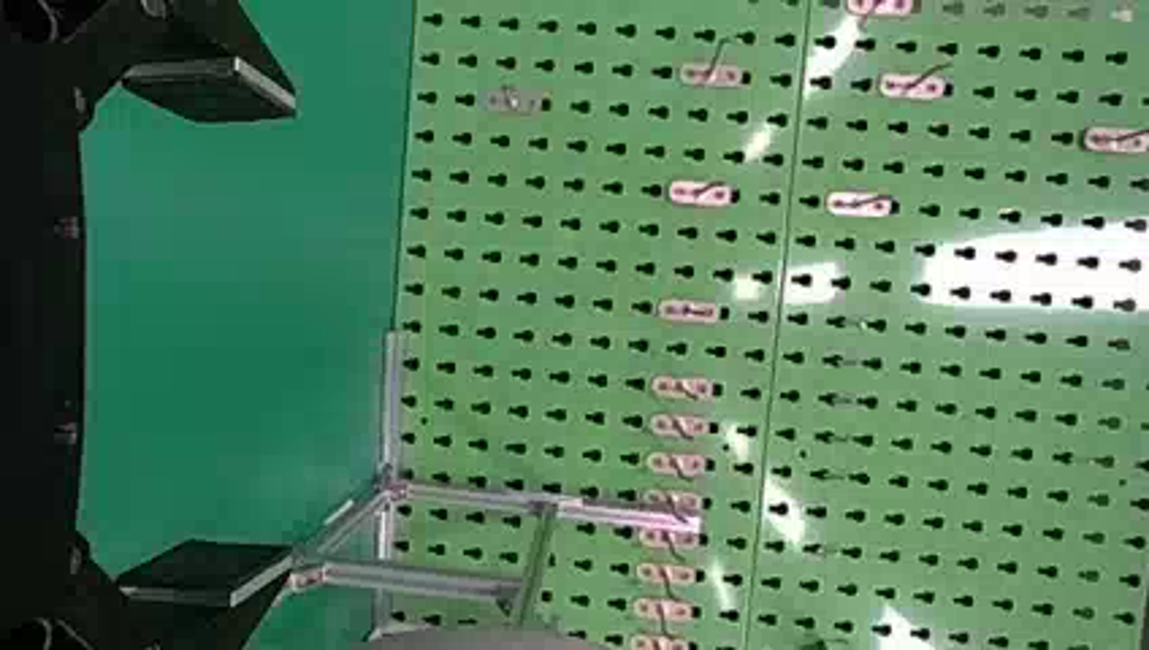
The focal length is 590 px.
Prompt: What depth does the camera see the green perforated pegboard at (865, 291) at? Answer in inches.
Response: 29.0 inches

